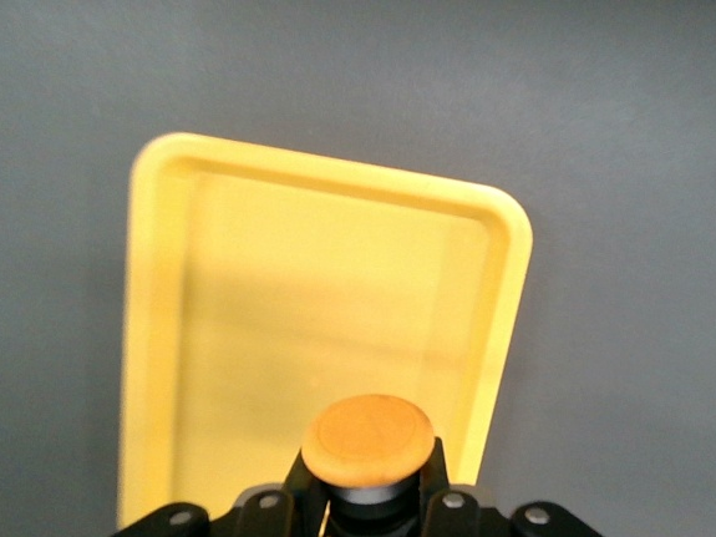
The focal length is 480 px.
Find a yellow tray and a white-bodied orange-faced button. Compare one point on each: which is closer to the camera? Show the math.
Yellow tray: at (300, 280), depth ≈ 35.2 cm
White-bodied orange-faced button: at (367, 441), depth ≈ 13.8 cm
Compare the depths: 13.8 < 35.2
Closer to the camera: white-bodied orange-faced button
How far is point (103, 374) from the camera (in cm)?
38.0
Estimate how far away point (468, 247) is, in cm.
34.1
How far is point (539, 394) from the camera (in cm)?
36.5
